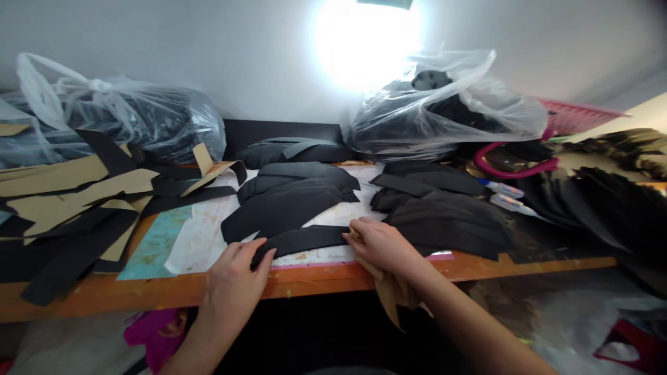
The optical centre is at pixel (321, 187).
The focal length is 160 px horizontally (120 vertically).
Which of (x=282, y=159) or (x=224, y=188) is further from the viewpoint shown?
(x=282, y=159)

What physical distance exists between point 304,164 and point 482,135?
331mm

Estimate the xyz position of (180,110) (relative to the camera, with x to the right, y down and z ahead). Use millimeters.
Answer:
(-285, -205, 331)

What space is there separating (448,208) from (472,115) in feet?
0.981

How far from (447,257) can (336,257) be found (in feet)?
0.684

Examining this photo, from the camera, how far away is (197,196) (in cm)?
33.3

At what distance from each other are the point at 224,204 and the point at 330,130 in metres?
0.436

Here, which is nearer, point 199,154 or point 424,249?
point 424,249

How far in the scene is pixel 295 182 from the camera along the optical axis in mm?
338

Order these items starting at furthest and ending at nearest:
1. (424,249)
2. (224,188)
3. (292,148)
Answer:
(292,148) > (224,188) > (424,249)

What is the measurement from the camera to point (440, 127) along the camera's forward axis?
0.905ft

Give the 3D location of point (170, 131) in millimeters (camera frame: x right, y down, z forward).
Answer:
(-304, -149, 331)

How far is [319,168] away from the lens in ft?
1.235

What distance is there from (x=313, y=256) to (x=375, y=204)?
17.8 cm

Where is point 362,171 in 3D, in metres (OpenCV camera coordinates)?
(0.109, -0.052, 0.428)

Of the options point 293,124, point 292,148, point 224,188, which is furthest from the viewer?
point 293,124

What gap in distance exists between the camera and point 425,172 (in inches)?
14.39

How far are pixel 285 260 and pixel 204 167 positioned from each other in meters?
0.312

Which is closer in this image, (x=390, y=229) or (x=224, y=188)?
(x=390, y=229)

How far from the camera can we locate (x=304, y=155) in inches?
15.87

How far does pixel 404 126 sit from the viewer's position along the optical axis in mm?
283

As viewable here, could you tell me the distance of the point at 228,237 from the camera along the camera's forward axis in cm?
28.1

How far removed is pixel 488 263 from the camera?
30.2 centimetres
